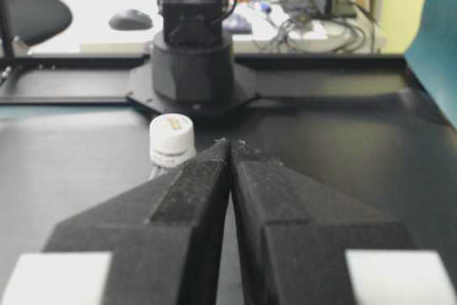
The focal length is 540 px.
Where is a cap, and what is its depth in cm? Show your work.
Location: (172, 140)
Edge pixels: (149, 141), (194, 141)
Size in the image = 194 - 149 = 45 px
Real size ≈ 3.1 cm
Depth = focal length × real size / size in the image = 540 × 3.1 / 45 = 37.2 cm
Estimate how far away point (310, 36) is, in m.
1.121
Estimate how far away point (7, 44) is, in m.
0.951
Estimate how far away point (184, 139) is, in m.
0.371
